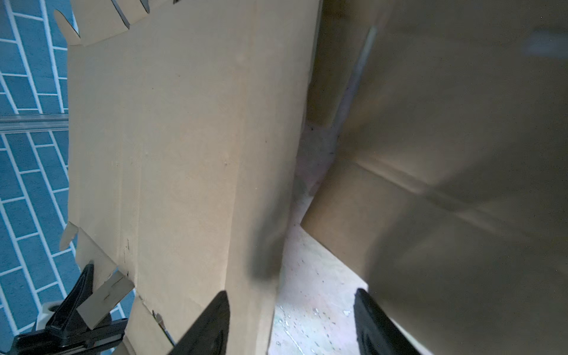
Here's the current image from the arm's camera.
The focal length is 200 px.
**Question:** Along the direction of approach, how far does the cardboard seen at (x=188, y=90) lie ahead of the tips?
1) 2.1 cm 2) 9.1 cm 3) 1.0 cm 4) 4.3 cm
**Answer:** 2

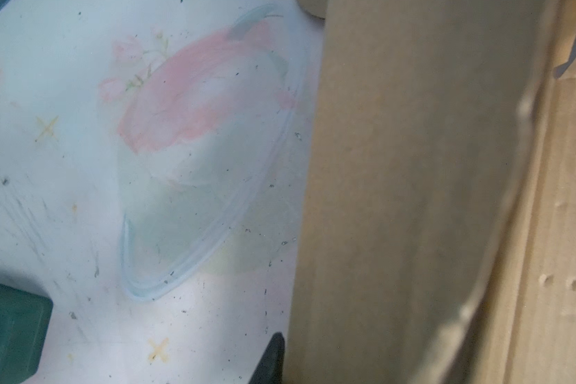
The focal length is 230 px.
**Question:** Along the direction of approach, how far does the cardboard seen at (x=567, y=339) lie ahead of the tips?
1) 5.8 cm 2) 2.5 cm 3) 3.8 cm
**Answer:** 3

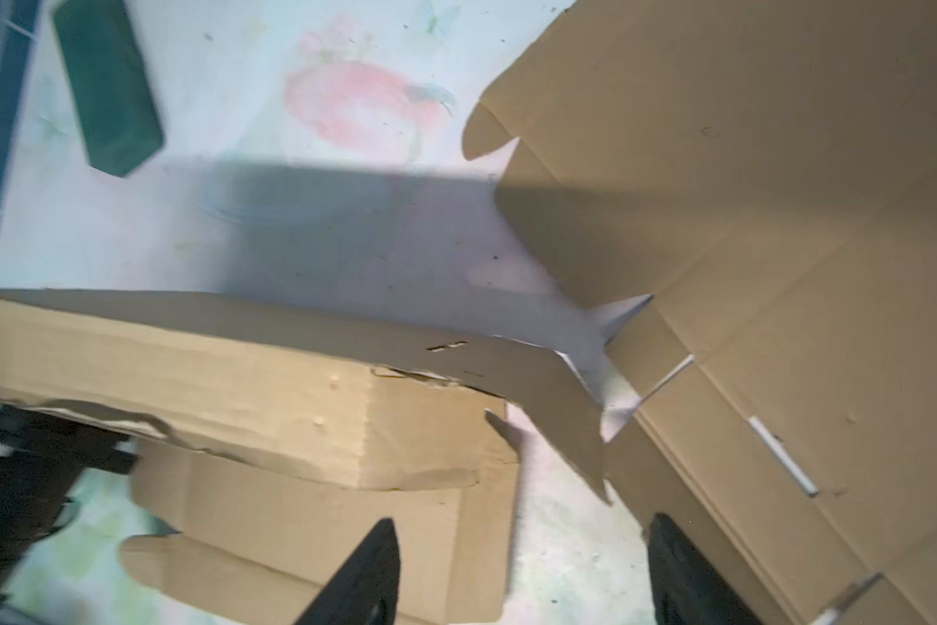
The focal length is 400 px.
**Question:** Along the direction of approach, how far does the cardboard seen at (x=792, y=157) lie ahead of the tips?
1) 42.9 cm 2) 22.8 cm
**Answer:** 2

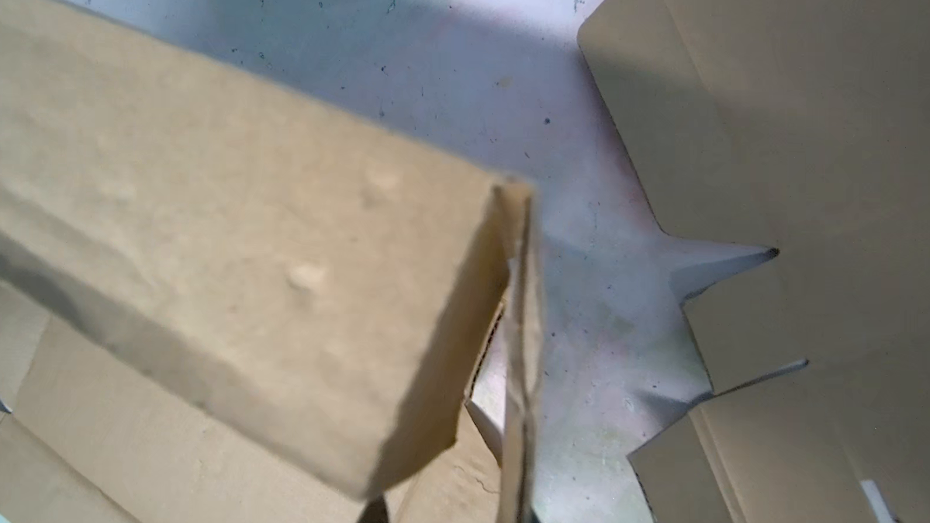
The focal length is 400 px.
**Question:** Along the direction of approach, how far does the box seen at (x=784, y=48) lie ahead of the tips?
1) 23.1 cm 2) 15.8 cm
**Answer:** 2

